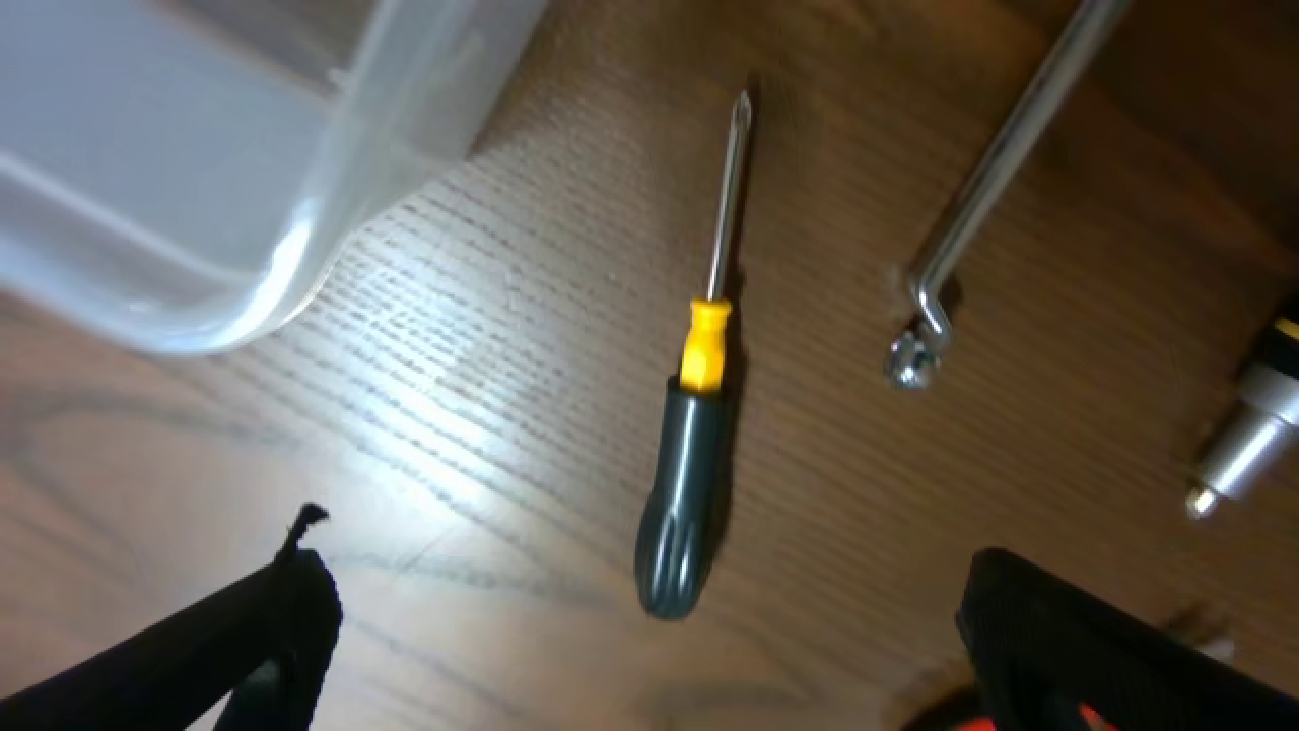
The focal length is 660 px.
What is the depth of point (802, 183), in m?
0.169
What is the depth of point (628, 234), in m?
0.176
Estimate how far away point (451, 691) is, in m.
0.242
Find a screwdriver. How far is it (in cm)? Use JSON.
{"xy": [674, 547], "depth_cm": 18.9}
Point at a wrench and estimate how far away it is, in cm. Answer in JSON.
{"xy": [922, 344], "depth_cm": 17.7}
